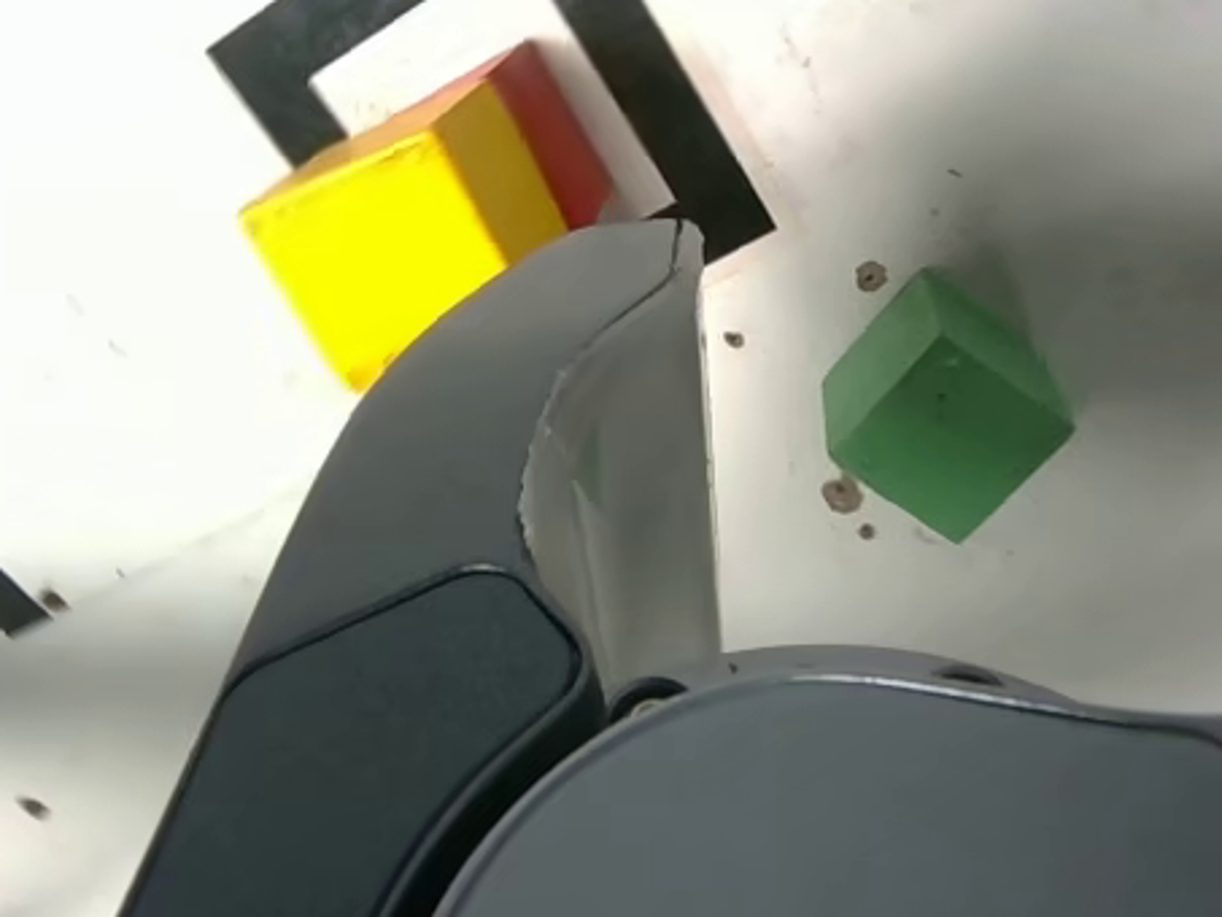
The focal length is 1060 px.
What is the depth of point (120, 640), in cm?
33.9
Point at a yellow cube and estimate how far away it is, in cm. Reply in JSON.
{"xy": [387, 227], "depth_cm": 17.9}
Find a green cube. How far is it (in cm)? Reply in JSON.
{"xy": [945, 411], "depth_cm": 23.2}
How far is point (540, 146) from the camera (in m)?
0.22
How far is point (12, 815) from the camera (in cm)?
38.2
